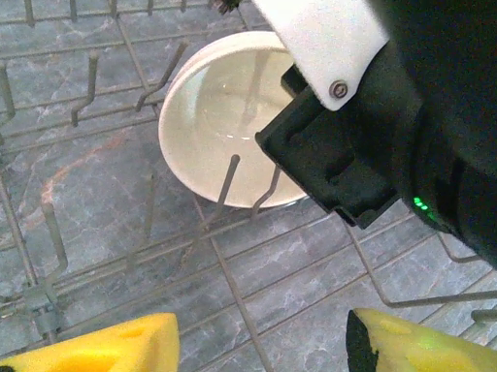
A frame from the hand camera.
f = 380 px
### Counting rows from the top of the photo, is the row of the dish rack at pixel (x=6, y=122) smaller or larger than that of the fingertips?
smaller

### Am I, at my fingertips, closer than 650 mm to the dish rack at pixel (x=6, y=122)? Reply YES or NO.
YES

